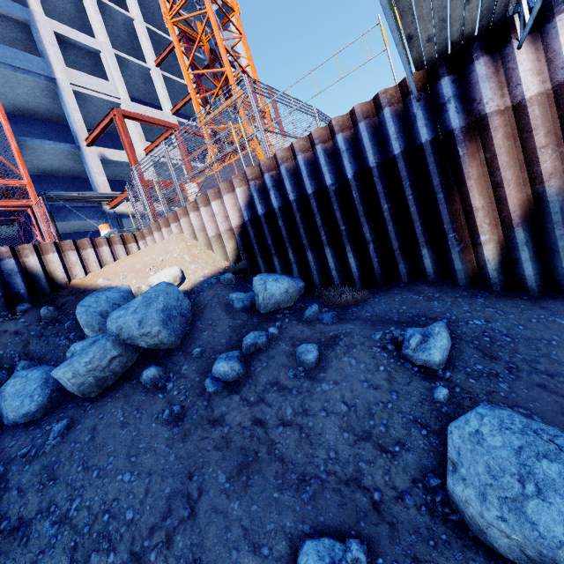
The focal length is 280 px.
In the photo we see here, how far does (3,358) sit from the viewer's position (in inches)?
248

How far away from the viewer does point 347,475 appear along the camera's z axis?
307 cm

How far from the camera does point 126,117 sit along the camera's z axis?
635 inches

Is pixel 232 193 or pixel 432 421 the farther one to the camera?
pixel 232 193

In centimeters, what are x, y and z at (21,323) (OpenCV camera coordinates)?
(-646, 104, 700)

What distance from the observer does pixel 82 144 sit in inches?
680

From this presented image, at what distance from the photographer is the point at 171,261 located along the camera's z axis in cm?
836

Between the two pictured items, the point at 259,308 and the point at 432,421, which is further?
the point at 259,308

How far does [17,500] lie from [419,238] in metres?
7.40

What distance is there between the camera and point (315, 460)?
3268 millimetres

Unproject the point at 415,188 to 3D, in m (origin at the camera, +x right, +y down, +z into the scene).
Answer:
(2.65, -1.86, 5.60)

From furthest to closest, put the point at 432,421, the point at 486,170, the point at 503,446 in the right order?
the point at 486,170
the point at 432,421
the point at 503,446

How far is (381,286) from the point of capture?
20.7ft

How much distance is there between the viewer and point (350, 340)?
443 centimetres

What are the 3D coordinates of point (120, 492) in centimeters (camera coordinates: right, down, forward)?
(-190, 247, 332)

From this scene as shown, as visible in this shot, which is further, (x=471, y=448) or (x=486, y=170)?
(x=486, y=170)

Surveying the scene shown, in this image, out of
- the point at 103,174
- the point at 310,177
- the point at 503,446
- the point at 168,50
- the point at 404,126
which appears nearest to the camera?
the point at 503,446

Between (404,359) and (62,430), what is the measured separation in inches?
203

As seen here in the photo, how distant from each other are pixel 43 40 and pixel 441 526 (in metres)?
26.8

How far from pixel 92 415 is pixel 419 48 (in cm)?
774

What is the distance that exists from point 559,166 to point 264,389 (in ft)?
19.3

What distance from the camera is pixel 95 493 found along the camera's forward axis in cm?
337

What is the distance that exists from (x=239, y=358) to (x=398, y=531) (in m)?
2.93
